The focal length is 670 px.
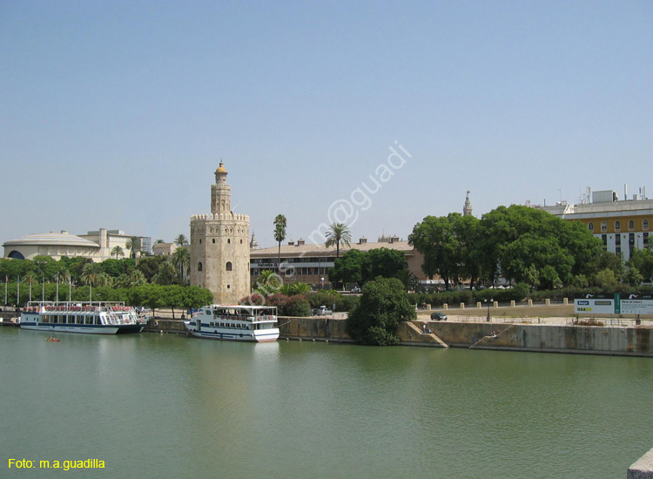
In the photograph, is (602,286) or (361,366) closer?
(361,366)

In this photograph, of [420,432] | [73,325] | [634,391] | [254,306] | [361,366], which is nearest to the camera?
[420,432]

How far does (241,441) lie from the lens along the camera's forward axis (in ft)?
78.8

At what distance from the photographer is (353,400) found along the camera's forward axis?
97.2ft

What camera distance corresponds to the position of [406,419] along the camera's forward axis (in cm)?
2653

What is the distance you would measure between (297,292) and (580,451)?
37.1 m

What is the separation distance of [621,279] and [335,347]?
28159mm

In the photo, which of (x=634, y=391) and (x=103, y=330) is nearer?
(x=634, y=391)

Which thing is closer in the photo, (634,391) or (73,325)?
(634,391)

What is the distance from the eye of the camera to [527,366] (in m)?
36.4

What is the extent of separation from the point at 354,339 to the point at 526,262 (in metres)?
16.4

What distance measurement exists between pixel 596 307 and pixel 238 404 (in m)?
25.6

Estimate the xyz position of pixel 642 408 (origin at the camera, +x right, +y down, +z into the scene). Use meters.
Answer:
(12.60, 6.74, 26.84)

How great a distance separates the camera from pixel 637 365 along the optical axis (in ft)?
117

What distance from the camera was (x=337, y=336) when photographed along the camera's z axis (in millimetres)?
48188

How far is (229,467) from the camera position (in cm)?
2136

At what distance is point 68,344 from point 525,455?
38.2 meters

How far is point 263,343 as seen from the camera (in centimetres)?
4872

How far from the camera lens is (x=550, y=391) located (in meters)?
30.4

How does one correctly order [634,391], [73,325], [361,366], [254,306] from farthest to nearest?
[73,325] → [254,306] → [361,366] → [634,391]

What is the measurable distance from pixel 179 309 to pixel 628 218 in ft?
157

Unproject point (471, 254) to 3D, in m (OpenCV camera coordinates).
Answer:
(12.51, 1.31, 58.19)

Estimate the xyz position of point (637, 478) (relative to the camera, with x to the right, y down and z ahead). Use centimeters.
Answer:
(489, 376, 1060)
